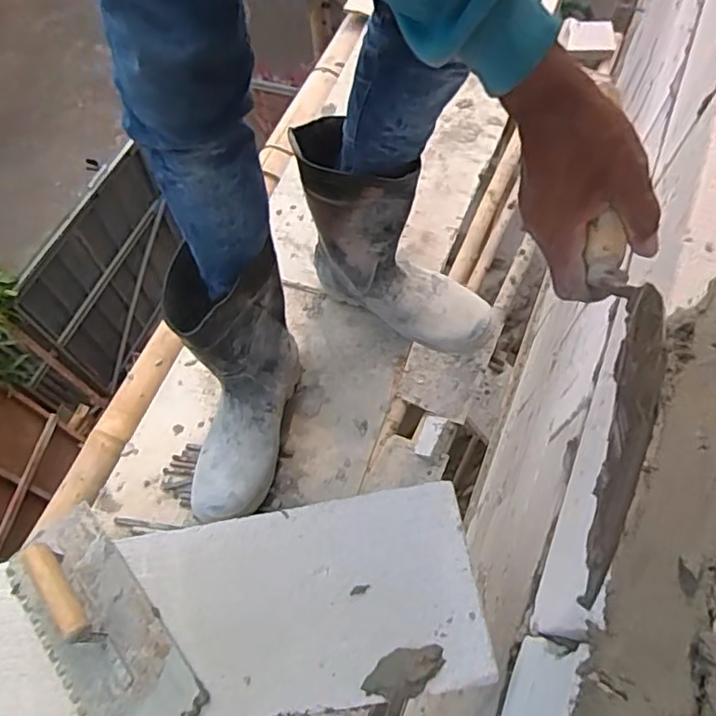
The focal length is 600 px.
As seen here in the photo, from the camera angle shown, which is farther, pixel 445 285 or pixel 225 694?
pixel 445 285

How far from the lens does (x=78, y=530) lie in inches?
25.76

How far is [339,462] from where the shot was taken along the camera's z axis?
0.75 meters

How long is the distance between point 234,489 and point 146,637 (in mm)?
173

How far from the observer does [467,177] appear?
37.38 inches

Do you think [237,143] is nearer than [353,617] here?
Yes

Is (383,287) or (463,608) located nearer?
(463,608)

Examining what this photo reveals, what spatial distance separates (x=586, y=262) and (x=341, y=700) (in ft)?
1.47

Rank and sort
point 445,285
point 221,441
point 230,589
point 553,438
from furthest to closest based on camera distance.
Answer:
1. point 553,438
2. point 445,285
3. point 221,441
4. point 230,589

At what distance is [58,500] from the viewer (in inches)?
32.49

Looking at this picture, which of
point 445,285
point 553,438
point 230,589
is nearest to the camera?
point 230,589

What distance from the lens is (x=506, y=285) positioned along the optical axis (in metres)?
2.89

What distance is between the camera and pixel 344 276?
0.78 meters

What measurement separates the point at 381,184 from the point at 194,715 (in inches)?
22.17

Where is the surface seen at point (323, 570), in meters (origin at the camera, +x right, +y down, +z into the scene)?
(-0.036, 0.221, 0.618)

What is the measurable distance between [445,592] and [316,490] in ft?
0.69

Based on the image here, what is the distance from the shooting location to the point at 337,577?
2.010 feet

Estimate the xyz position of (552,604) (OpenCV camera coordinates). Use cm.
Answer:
(18.0, 22.9, 56.1)

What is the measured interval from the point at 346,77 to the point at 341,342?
584 millimetres

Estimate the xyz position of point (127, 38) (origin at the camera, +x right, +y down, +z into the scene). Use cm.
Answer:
(-14.8, -20.5, 38.6)

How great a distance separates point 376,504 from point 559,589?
0.645 feet

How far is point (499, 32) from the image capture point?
1.109ft

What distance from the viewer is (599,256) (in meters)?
0.38
